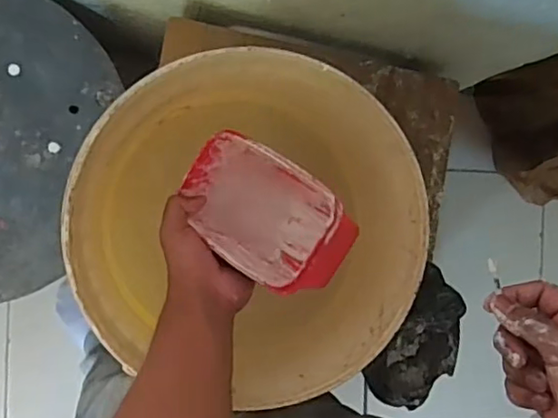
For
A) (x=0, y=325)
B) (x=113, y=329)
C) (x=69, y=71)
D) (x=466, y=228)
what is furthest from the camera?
(x=466, y=228)

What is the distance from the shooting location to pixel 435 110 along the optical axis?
2.891 feet

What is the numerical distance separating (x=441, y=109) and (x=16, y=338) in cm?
96.4

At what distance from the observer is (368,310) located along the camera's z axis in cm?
58.2

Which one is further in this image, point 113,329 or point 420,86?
point 420,86

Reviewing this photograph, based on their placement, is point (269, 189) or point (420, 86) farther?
point (420, 86)

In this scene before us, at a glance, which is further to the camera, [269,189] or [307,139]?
[307,139]

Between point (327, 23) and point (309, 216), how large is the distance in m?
0.357

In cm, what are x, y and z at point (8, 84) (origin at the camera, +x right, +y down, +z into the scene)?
(-40.4, -18.6, 90.8)

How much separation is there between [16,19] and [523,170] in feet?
3.370

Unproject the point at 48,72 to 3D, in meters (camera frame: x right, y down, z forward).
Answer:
(-0.347, -0.206, 0.912)

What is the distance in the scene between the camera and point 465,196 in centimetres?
136.7

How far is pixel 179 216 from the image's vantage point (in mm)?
538

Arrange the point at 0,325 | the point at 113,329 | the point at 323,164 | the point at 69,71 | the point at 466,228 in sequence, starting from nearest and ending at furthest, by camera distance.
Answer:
the point at 113,329, the point at 323,164, the point at 69,71, the point at 0,325, the point at 466,228

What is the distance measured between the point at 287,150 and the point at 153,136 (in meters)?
0.152

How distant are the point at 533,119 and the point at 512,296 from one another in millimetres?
903

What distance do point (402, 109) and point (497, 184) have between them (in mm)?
569

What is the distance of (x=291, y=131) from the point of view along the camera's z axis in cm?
68.4

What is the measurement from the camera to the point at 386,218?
591 millimetres

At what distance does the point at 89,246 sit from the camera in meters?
0.535

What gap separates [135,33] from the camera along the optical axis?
1010mm

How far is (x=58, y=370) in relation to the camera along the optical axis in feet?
4.222

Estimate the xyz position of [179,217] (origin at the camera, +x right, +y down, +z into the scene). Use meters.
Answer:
(-0.089, 0.007, 0.538)
